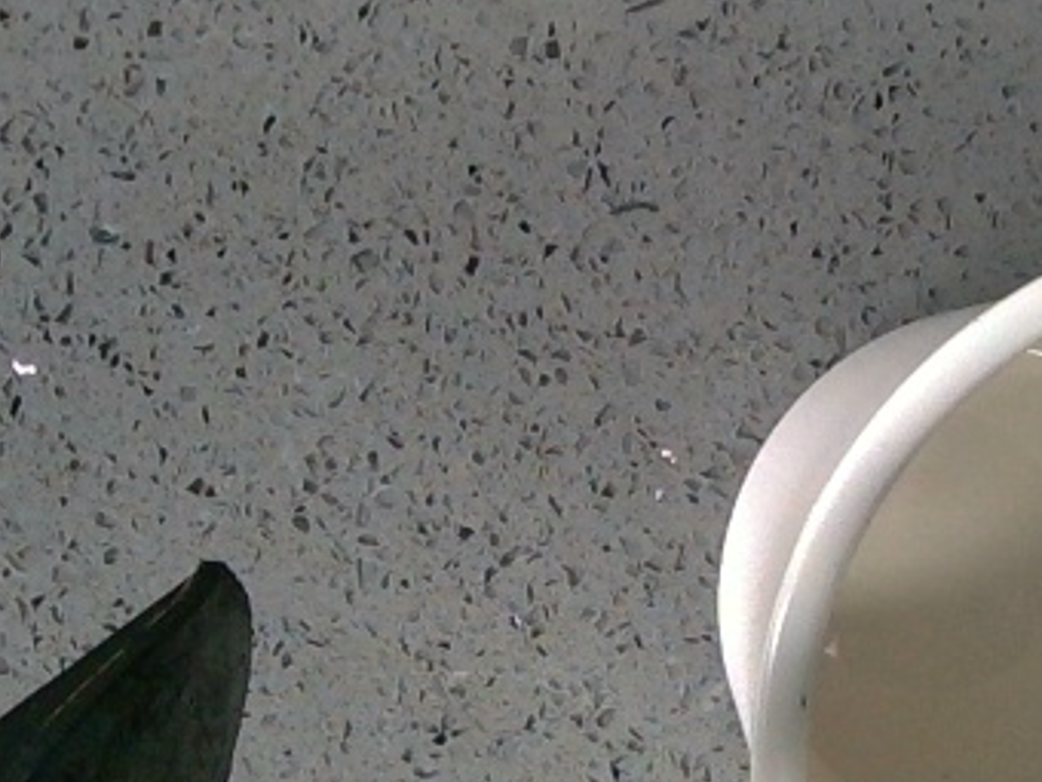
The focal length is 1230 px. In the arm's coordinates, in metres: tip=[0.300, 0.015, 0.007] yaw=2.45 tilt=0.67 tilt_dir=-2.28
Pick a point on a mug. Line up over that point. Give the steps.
Mug: pixel (997, 535)
Where the gripper would land: (729, 613)
Offset right in the picture ≈ 0.048 m
Offset up in the picture ≈ 0.008 m
Picture right, in the arm's axes = (cos(yaw), sin(yaw)) = (cos(2.45), sin(2.45)) = (-0.770, 0.638)
Picture up, in the arm's axes = (-sin(yaw), cos(yaw)) = (-0.638, -0.770)
Move = offset right · picture right + offset up · picture up = 0.048 · (-0.770, 0.638) + 0.008 · (-0.638, -0.770) = (-0.042, 0.024) m
Target = tip + move = (0.300, 0.015) + (-0.042, 0.024) = (0.258, 0.039) m
Length of the move = √((-0.042)² + 0.024²) = 0.048 m
Already lined up (within 0.02 m)? 0.048 ≥ 0.02, so no
